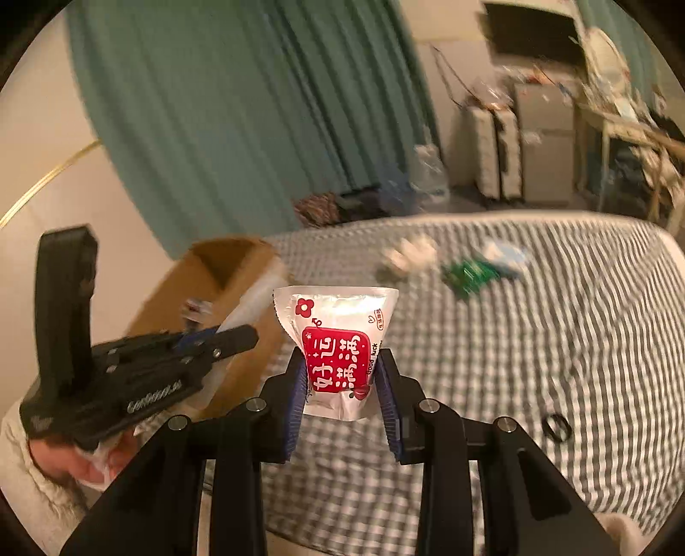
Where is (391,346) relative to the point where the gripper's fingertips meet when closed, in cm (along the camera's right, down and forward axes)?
(6.2, 4.3, 21.2)

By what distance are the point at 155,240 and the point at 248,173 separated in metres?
0.62

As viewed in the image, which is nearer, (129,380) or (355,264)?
(129,380)

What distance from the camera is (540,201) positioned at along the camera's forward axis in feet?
4.18

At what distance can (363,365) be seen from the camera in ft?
0.36

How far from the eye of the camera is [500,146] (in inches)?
45.27

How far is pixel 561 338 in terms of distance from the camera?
24.4 cm

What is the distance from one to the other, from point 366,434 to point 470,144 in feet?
6.04

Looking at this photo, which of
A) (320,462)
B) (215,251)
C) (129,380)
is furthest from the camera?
(215,251)

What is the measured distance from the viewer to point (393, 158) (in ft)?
6.09

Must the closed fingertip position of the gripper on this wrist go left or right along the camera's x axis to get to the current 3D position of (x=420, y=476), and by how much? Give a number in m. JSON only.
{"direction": "right", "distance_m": 0.078}

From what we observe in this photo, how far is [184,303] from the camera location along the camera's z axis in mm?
447

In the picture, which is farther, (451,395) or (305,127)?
(305,127)

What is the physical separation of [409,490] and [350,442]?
0.293 feet

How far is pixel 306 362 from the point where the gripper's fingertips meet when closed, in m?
0.03

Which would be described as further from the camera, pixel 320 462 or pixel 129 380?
pixel 320 462

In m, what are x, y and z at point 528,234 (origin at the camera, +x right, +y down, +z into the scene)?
(0.300, -0.085, 0.345)

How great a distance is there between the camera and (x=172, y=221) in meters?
0.84

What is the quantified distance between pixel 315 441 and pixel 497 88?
1.77 meters

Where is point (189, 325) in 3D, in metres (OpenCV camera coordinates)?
(-0.276, 0.069, 0.414)

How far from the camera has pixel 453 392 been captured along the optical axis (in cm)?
26.4

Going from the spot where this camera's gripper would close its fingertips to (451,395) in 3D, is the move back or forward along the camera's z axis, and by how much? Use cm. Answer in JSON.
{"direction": "forward", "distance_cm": 13.4}

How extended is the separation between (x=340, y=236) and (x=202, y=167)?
0.81 metres

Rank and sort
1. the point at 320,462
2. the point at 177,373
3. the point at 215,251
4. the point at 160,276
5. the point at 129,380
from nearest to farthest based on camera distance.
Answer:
the point at 129,380
the point at 177,373
the point at 320,462
the point at 215,251
the point at 160,276

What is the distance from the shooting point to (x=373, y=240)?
485 mm

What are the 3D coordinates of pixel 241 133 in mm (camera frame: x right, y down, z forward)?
(-511, -769, 1095)

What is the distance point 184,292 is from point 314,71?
1.89m
